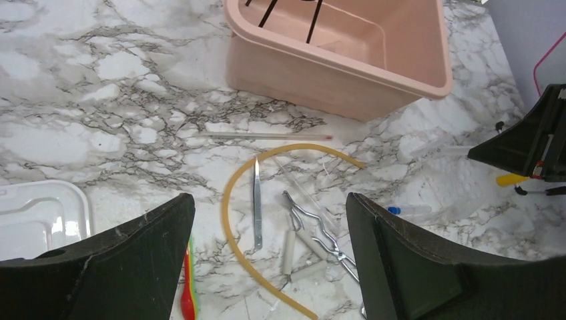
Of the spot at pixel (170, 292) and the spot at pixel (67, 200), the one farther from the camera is the spot at pixel (67, 200).
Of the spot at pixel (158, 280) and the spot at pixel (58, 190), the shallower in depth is the spot at pixel (158, 280).
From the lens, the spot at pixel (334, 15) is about 47.9 cm away.
